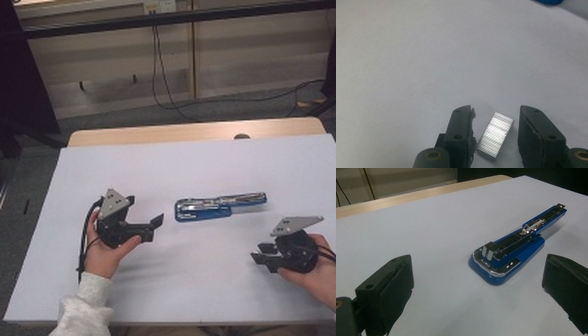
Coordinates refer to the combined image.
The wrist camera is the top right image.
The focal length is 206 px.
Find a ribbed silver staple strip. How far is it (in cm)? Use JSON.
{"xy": [495, 135], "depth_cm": 11.8}
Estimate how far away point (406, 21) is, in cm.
17.0
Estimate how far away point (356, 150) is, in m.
0.127
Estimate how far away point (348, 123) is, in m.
0.135
